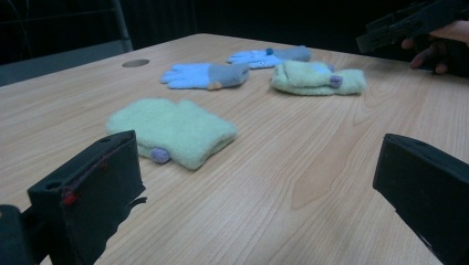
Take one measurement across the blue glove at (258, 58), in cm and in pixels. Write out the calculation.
Actual span: about 13.3 cm
Edges: (228, 62), (309, 54)
Apparent span = sqrt((309 - 228)^2 + (62 - 54)^2) = 81 px
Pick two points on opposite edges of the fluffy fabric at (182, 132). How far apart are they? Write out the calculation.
Actual span: about 11.0 cm
Edges: (113, 114), (226, 144)
Apparent span = sqrt((226 - 113)^2 + (144 - 114)^2) = 117 px
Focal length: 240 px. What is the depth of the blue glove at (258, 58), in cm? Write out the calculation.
Depth = focal length * actual span / apparent span = 240 * 13.3 / 81 = 39.4 cm
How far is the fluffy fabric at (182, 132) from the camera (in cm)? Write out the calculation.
Depth = focal length * actual span / apparent span = 240 * 11.0 / 117 = 22.6 cm
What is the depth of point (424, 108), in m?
0.262
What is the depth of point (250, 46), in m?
0.501
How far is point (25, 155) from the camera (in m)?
0.220
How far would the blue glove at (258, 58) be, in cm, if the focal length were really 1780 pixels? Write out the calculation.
Depth = focal length * actual span / apparent span = 1780 * 13.3 / 81 = 292.3 cm
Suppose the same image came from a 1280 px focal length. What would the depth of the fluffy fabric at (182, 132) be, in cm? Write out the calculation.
Depth = focal length * actual span / apparent span = 1280 * 11.0 / 117 = 120.3 cm
